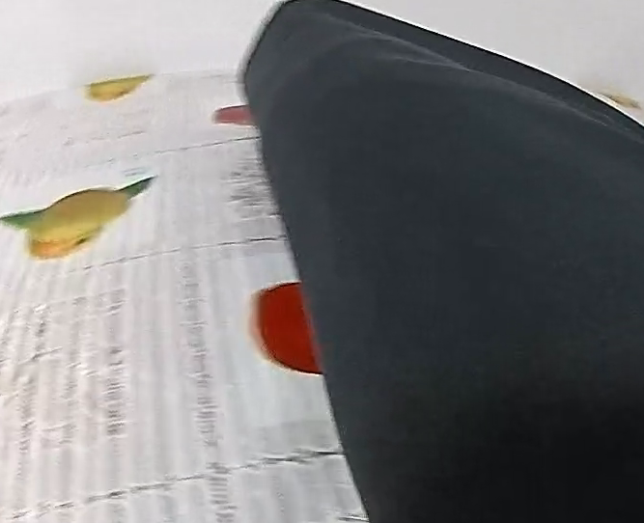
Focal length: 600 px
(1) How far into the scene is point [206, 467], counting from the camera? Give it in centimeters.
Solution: 16.2 centimeters
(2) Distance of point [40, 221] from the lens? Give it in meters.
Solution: 0.290 meters
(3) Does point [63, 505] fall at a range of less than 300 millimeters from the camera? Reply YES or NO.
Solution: YES
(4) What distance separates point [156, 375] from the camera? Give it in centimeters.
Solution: 19.5 centimeters
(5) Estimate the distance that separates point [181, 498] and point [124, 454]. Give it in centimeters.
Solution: 2.6 centimeters
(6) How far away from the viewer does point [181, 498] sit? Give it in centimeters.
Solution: 15.3 centimeters
